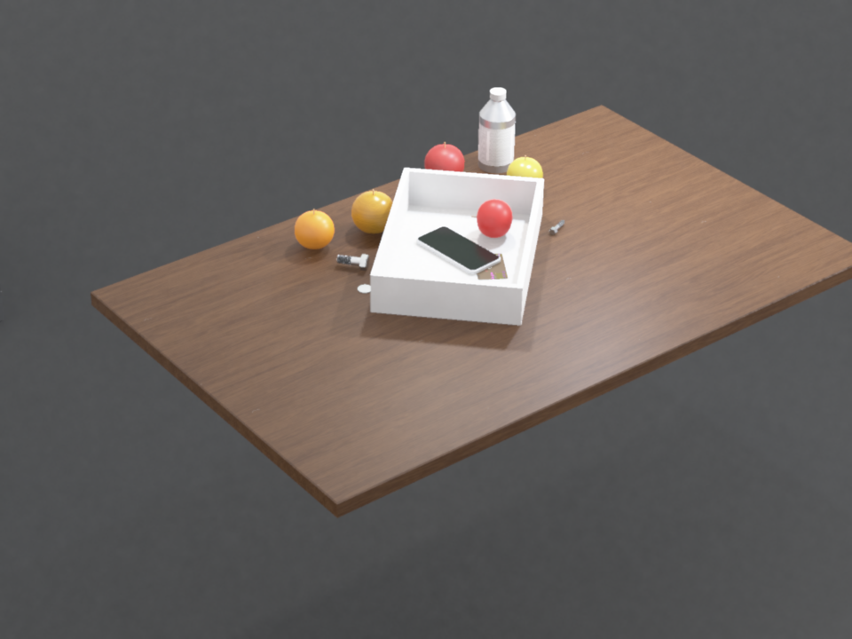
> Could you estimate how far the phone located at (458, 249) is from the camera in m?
3.60m
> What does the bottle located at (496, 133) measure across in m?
0.07m
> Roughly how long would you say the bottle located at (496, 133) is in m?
0.17m
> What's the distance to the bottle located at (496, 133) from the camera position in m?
3.82m
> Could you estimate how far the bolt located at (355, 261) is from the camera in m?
3.56m
